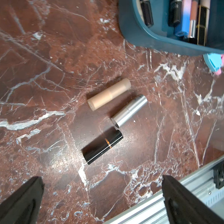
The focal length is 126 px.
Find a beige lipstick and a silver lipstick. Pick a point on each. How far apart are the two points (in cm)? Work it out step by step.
Beige lipstick: pixel (109, 94), depth ≈ 21.7 cm
Silver lipstick: pixel (129, 110), depth ≈ 23.1 cm
Offset across the image ≈ 4.6 cm
Depth offset = 23.1 − 21.7 = 1.4 cm
Total distance = √(offset across the image² + depth offset²) = √(4.6² + 1.4²) = 4.8 cm
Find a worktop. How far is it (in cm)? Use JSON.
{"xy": [0, 116], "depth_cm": 18.1}
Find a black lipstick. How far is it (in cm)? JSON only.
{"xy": [102, 147], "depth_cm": 22.2}
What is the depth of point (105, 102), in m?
0.217
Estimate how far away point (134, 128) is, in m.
0.263
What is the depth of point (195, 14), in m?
0.258
